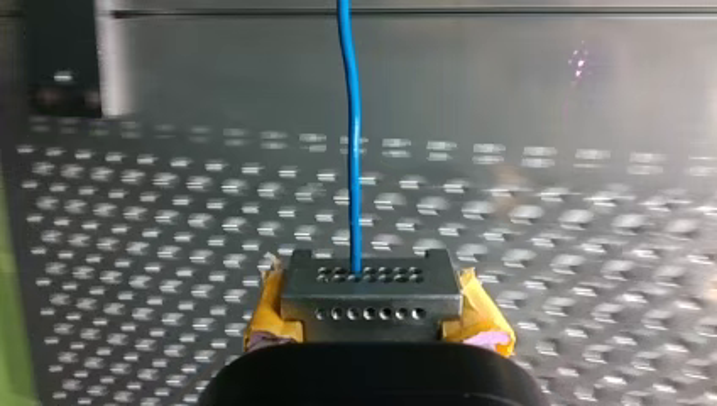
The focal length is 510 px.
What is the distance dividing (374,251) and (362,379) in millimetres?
166

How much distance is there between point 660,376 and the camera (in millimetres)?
221

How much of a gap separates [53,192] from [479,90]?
0.780ft

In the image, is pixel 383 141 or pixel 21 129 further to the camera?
pixel 21 129

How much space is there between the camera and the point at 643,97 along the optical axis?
19.4cm

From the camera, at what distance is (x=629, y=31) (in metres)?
0.189

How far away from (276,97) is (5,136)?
0.552 ft

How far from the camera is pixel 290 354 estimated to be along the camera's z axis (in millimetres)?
82

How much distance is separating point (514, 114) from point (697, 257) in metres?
0.092

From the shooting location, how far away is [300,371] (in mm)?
79

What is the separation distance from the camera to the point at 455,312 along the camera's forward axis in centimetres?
11.6

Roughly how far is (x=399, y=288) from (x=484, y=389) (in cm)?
4.3

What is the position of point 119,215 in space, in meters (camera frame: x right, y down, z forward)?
(-0.132, -0.001, 0.279)

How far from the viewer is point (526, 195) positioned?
216 mm

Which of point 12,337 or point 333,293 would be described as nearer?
point 333,293

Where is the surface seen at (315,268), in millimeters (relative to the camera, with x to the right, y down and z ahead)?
(-11, 13, 126)

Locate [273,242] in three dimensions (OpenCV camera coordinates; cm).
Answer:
(-4.4, 1.3, 25.7)

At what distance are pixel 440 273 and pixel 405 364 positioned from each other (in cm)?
4.5

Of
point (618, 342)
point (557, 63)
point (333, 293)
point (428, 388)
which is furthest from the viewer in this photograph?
point (618, 342)

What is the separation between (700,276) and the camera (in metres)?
0.205

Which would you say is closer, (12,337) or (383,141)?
(383,141)

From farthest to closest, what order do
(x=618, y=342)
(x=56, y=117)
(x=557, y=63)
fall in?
(x=56, y=117), (x=618, y=342), (x=557, y=63)

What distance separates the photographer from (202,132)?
25.1cm
